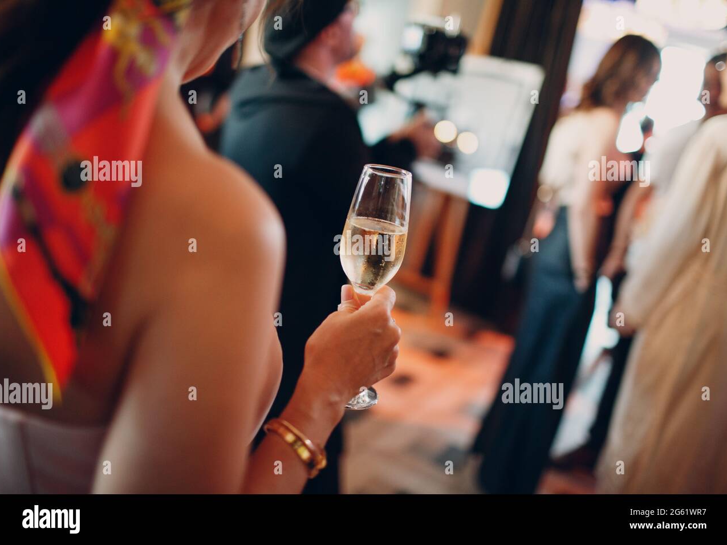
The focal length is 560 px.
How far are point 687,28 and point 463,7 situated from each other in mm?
1468

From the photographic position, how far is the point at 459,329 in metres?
4.08

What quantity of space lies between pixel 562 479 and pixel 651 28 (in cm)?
307

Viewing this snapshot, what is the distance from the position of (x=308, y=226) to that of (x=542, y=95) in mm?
3102

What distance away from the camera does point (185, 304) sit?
432 millimetres

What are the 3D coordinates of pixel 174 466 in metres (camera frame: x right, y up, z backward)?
(-0.15, -0.16, -0.45)

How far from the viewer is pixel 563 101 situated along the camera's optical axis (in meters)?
3.83

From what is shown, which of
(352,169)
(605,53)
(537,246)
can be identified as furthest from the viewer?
(537,246)

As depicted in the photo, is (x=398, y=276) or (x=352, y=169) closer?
(x=352, y=169)

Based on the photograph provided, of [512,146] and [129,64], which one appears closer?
[129,64]

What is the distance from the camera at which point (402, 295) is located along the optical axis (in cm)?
438

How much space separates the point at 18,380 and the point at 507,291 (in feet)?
13.2

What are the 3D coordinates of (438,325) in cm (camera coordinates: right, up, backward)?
(53, -38, -397)

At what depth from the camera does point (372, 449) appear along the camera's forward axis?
2.45 meters

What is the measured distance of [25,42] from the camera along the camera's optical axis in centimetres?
43

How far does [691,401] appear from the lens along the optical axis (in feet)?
5.50

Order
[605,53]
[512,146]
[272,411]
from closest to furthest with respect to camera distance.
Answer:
1. [272,411]
2. [605,53]
3. [512,146]

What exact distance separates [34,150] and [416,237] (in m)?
4.19

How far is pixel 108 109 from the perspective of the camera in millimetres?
405

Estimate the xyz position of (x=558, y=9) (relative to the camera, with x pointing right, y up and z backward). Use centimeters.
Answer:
(129, 174, -370)

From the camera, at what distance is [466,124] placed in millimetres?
3163

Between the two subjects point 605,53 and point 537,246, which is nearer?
point 605,53

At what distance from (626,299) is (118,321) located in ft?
5.92
